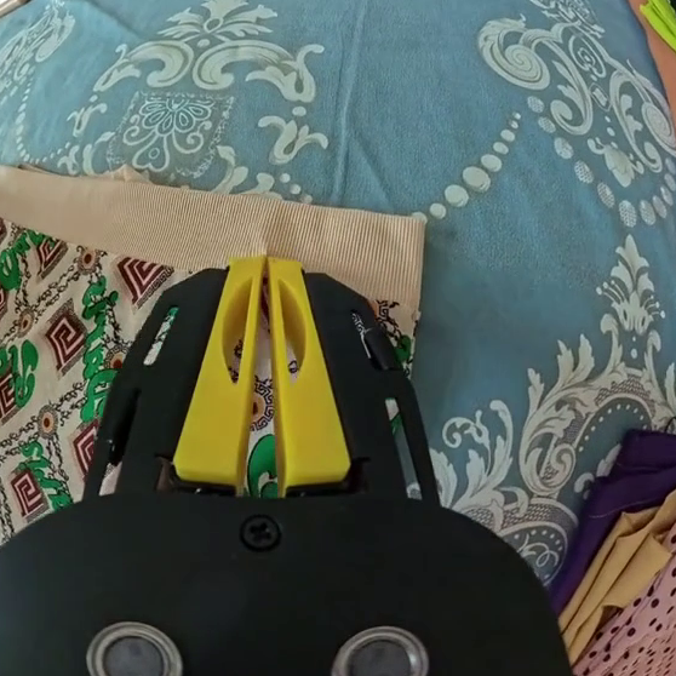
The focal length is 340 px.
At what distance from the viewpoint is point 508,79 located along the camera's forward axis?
30.2cm

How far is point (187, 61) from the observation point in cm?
31.6

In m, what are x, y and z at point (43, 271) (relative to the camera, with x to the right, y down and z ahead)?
(-0.338, -0.063, 0.288)

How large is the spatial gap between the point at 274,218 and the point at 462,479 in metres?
0.277

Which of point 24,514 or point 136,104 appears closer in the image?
point 24,514

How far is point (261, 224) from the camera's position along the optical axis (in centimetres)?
28.3

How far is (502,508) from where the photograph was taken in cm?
27.0

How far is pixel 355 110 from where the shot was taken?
1.001 feet

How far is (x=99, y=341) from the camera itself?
0.281 m

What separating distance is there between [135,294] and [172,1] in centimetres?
50.9

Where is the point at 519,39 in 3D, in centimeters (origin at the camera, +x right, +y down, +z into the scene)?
(26.7, -36.1, 30.6)

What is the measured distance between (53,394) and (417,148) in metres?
0.457

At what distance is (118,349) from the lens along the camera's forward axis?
0.279m

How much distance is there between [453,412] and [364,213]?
0.601 ft

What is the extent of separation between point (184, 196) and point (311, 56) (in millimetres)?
234

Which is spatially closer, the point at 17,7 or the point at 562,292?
the point at 562,292

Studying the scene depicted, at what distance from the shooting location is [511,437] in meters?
0.274

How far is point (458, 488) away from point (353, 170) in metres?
0.299

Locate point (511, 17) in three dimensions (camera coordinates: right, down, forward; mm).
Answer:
(277, -412, 308)

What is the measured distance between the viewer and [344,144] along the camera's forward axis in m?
0.303
